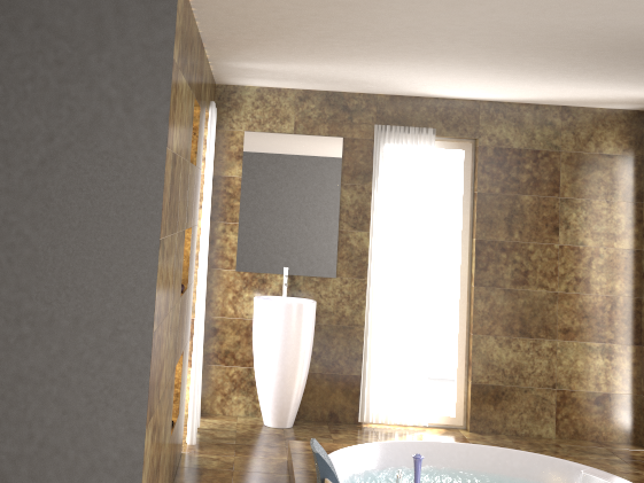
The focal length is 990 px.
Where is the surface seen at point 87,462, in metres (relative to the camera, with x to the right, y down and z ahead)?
(-0.89, 0.83, 3.90)

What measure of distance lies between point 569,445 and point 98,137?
199 inches

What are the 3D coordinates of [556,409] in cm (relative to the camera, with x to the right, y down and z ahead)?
(173, 121, 793)

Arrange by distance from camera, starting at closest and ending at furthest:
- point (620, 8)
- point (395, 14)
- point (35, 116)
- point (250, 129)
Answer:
point (35, 116), point (620, 8), point (395, 14), point (250, 129)

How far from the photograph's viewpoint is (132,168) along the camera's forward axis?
3872 millimetres

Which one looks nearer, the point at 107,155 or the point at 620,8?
the point at 107,155

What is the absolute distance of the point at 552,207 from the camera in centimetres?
788

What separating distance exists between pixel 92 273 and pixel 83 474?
2.45ft

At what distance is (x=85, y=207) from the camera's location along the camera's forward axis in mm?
3866

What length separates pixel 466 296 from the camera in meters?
7.96

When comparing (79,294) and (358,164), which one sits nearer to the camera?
(79,294)

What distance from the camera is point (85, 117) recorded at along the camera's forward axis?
385cm

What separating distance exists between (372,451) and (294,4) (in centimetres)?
299

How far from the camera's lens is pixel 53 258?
3.86 m

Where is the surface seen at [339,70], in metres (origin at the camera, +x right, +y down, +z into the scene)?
(0.12, -1.13, 6.54)

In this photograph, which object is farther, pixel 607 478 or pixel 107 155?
pixel 607 478

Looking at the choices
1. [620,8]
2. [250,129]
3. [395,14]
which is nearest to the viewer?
[620,8]

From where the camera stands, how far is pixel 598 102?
7552 millimetres

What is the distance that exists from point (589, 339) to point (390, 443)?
7.46 ft

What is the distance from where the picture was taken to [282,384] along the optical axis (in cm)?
738

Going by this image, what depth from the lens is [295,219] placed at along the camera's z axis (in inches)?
305

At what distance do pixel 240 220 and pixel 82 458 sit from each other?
394cm

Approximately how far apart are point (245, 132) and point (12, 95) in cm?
392
